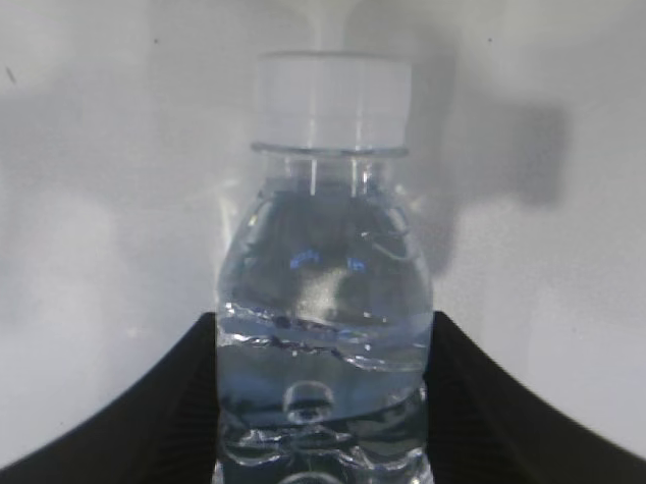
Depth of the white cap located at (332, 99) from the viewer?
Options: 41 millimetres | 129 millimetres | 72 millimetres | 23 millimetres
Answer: 129 millimetres
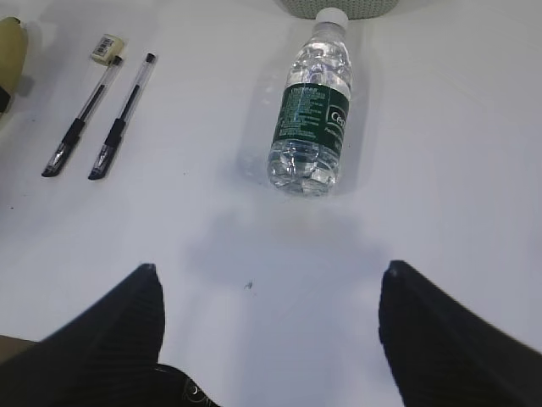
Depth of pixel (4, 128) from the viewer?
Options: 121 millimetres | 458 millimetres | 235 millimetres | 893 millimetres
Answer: 458 millimetres
